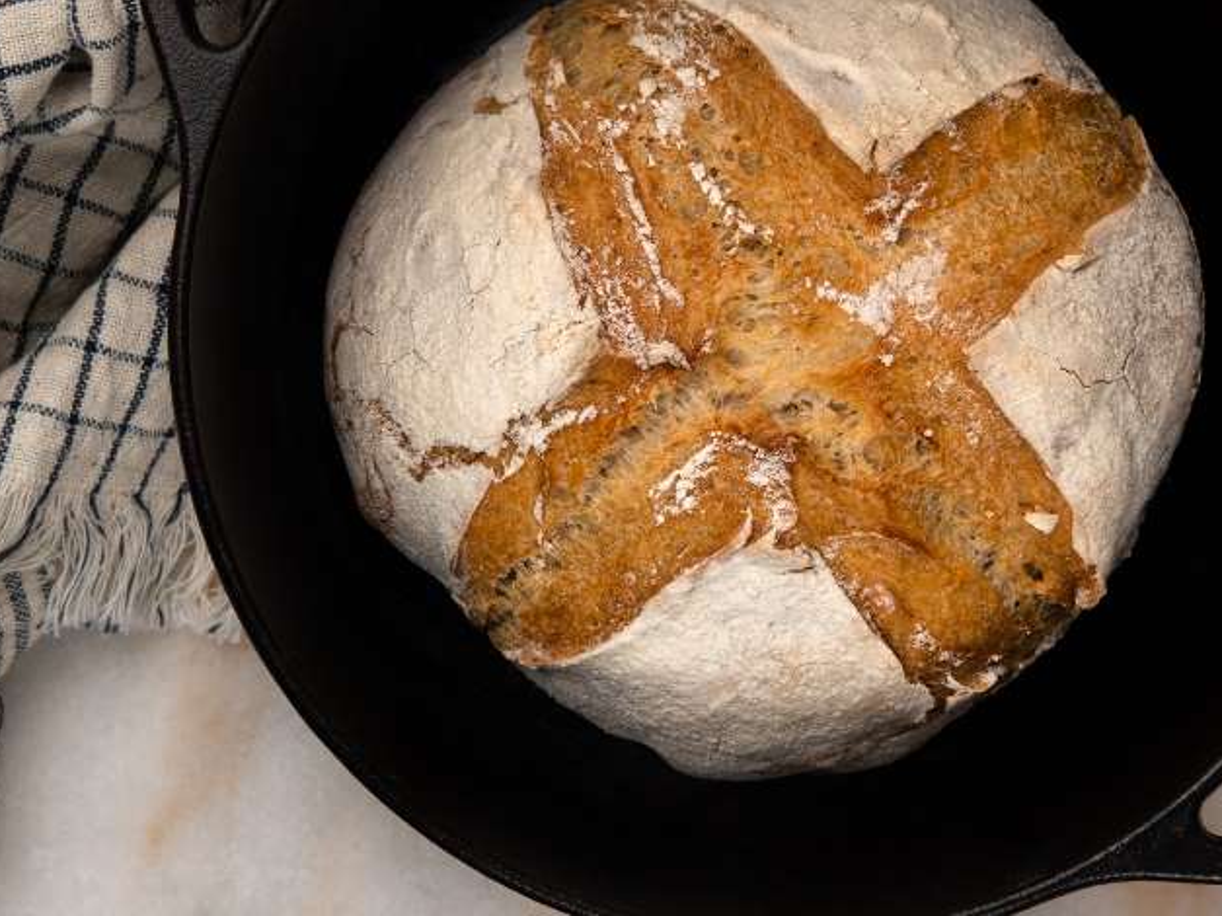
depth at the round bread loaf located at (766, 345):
0.526m.
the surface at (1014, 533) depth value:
0.534m.
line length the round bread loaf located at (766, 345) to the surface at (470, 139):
0.083m.
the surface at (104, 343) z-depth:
0.589m.
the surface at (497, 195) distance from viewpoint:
0.535m.
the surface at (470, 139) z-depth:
0.547m.
